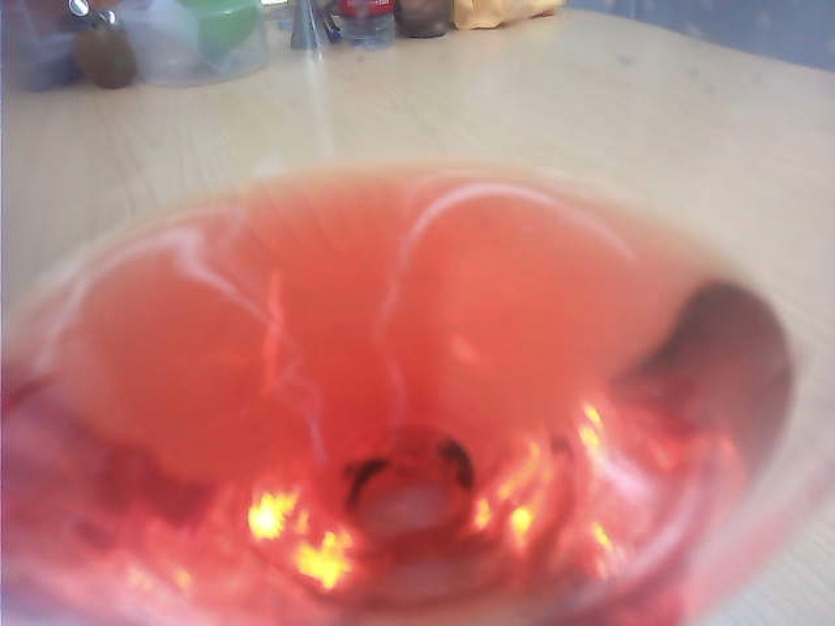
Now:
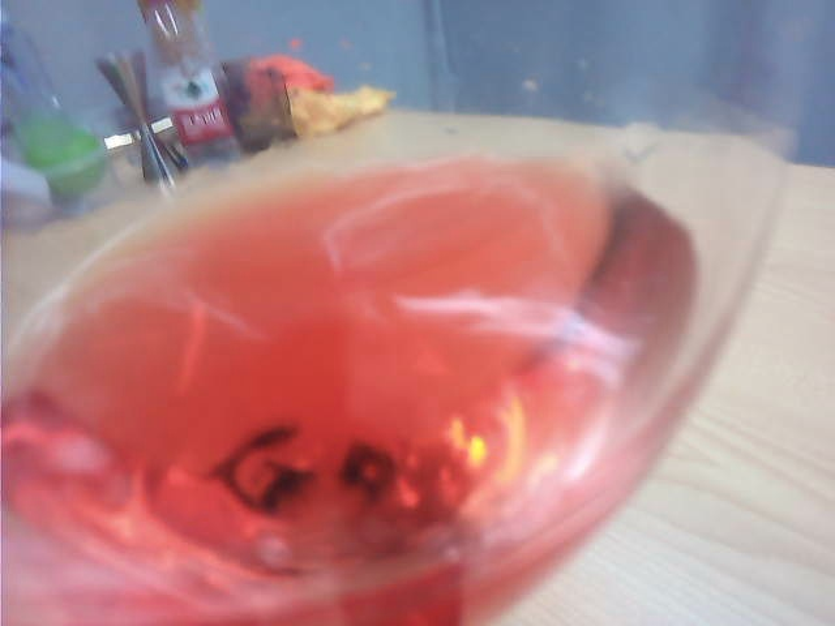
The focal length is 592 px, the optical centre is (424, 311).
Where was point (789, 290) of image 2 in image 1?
out of view
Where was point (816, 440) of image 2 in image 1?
out of view
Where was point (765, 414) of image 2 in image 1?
out of view
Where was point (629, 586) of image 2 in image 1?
[794, 580]
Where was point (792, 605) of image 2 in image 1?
out of view
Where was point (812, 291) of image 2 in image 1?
out of view
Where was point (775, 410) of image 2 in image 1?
out of view
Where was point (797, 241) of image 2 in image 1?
out of view
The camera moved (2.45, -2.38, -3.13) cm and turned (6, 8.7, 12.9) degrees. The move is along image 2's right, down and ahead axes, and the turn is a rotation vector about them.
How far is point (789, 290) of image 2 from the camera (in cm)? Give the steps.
Match in image 1: out of view, so can't triangulate
Depth by eye ≈ 35.1 cm
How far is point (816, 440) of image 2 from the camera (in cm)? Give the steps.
Match in image 1: out of view, so can't triangulate
Depth by eye ≈ 25.1 cm
